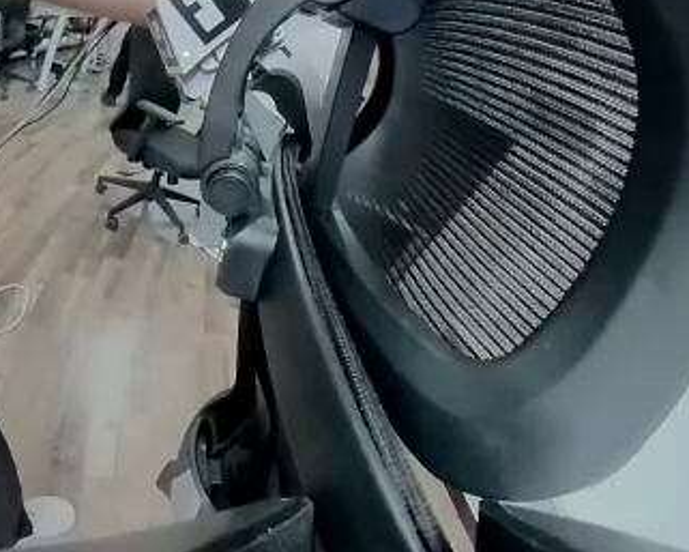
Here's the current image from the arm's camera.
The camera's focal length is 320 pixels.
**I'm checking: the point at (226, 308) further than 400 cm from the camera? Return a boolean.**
False

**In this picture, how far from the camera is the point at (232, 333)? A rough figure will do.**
The picture puts the point at (232, 333) at a depth of 144 cm.

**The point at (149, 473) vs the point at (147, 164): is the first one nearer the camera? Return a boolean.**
True

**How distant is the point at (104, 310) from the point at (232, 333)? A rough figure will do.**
The Euclidean distance from the point at (232, 333) to the point at (104, 310) measures 54 cm.

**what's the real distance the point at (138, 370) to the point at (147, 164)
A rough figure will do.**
A straight line from the point at (138, 370) to the point at (147, 164) would be 103 cm long.

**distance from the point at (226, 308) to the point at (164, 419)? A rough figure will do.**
From the point at (226, 308) to the point at (164, 419) it is 65 cm.

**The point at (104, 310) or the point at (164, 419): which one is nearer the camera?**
Between the point at (164, 419) and the point at (104, 310), the nearer to the camera turns out to be the point at (164, 419).

